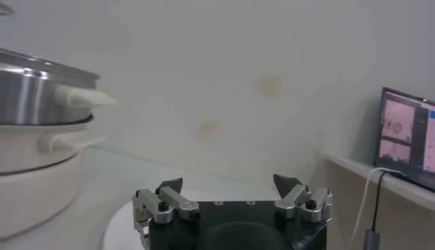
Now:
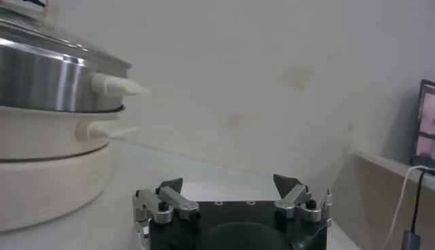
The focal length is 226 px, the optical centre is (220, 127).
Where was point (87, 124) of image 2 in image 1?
[50, 137]
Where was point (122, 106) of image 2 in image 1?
[90, 116]
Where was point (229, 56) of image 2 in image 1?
[204, 64]
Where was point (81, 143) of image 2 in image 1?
[43, 156]
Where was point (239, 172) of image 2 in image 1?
[215, 177]
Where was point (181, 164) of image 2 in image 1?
[157, 171]
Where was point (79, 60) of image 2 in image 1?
[42, 73]
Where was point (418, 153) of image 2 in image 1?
[381, 155]
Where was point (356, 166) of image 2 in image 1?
[327, 169]
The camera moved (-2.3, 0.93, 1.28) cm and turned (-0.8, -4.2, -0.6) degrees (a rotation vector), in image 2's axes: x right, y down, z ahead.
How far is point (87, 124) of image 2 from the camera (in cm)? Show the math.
Match in image 1: (50, 137)
Lens distortion: small
Without the rotation = (50, 137) rotated by (0.8, 4.2, 0.6) degrees = (75, 132)
Disparity in x = 75 - 87 = -12 px
Pixels from centre = 75 - 220 = -145 px
Depth = (focal length * move right - pixels from centre * move ahead) / disparity = (226 * (-2.3) - (-145) * 1.28) / (-12) = (-519.8 - (-185.6)) / (-12) = -334.2 / (-12) = 27.8 cm
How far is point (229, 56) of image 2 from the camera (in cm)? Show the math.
Match in image 1: (204, 64)
Lens distortion: small
Without the rotation = (204, 64) rotated by (0.8, 4.2, 0.6) degrees = (221, 61)
Disparity in x = 221 - 229 = -8 px, too small to triangulate
Estimated depth ~ 66.2 cm
